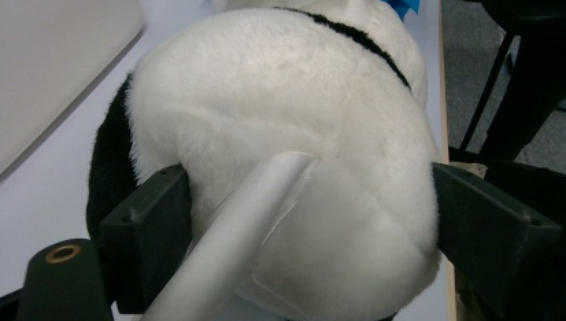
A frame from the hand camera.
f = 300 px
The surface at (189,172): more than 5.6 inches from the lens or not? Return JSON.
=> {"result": false}
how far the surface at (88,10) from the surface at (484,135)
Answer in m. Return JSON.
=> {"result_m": 1.13}
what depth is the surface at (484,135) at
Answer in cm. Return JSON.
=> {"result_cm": 100}
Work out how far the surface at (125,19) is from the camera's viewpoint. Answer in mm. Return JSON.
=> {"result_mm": 291}
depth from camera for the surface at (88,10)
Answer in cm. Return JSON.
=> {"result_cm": 25}
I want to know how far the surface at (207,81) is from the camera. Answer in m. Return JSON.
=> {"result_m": 0.09}
